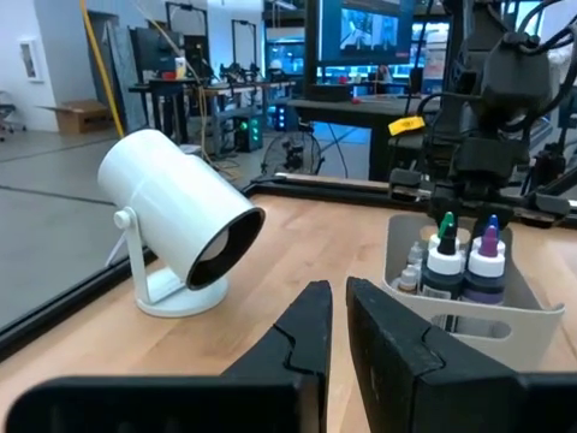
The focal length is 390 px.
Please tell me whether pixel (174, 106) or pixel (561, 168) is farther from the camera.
pixel (174, 106)
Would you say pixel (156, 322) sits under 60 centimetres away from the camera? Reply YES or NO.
YES
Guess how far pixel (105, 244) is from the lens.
249 centimetres
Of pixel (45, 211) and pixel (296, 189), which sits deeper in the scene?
pixel (45, 211)
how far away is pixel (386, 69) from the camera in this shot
156 centimetres
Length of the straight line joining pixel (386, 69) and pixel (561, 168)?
97 centimetres
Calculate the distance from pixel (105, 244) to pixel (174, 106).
219 centimetres
